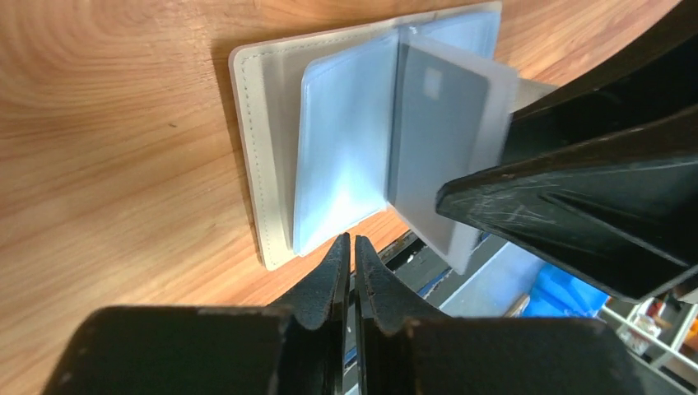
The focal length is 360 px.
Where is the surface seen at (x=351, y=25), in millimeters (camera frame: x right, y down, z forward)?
(-2, -69, 139)

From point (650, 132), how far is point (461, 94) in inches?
2.27

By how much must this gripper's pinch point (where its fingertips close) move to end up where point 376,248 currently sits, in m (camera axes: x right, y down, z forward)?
(0.015, 0.014, 0.088)

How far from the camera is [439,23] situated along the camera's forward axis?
162 mm

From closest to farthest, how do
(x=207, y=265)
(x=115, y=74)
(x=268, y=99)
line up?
(x=115, y=74)
(x=268, y=99)
(x=207, y=265)

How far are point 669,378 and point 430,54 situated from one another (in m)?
5.225

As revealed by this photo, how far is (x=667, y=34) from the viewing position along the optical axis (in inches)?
4.65

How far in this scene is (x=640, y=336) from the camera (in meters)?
3.843

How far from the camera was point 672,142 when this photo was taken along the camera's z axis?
0.317 feet

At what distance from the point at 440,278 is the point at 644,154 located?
0.830 feet

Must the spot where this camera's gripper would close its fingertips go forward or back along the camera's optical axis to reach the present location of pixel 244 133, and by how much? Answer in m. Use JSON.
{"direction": "back", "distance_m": 0.024}

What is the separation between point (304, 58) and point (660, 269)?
0.143 metres

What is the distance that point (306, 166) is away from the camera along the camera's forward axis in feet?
0.480

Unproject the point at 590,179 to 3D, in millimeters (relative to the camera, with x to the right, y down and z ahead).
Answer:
(74, -7, 110)

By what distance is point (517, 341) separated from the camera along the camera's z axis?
32mm

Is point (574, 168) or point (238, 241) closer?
point (574, 168)

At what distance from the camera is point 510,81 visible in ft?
0.380

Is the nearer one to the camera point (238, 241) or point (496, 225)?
point (496, 225)

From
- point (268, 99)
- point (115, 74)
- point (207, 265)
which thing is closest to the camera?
point (115, 74)

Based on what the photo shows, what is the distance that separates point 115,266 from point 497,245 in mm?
379

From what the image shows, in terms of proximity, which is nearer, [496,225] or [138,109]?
[138,109]

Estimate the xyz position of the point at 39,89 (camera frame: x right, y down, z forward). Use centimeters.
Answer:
(-7.9, -2.8, 8.8)

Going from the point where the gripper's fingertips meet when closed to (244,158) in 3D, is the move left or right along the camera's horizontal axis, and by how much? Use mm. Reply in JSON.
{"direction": "left", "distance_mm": 40}

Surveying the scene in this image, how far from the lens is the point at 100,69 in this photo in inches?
3.71

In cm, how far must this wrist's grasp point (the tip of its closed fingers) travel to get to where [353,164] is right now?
3.9

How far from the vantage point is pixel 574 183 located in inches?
4.41

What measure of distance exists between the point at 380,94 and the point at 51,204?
0.121 m
